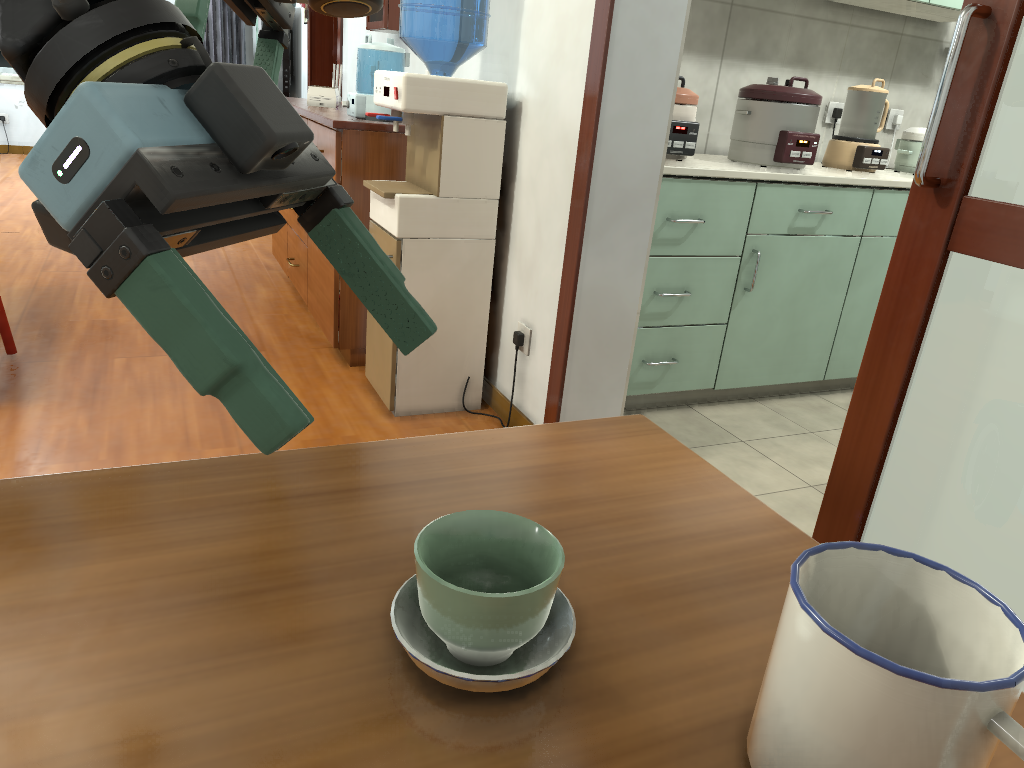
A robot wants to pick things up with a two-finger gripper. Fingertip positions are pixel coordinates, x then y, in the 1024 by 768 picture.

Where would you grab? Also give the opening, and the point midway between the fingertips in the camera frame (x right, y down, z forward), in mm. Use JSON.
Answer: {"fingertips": [[386, 601], [580, 621]], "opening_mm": 87, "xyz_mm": [-13, 101, 337]}

